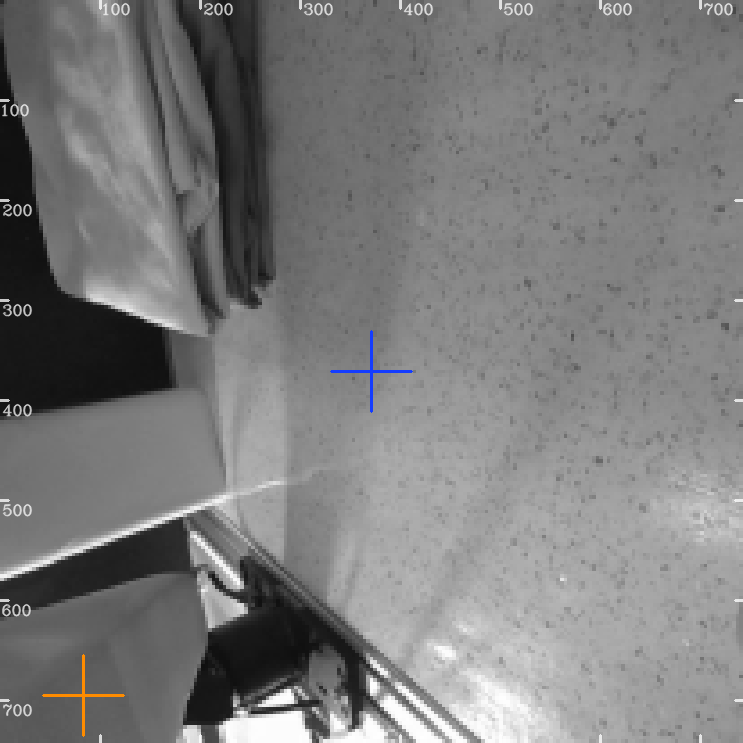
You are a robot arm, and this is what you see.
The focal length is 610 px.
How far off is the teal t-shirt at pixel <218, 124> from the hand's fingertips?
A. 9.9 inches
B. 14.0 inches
B.

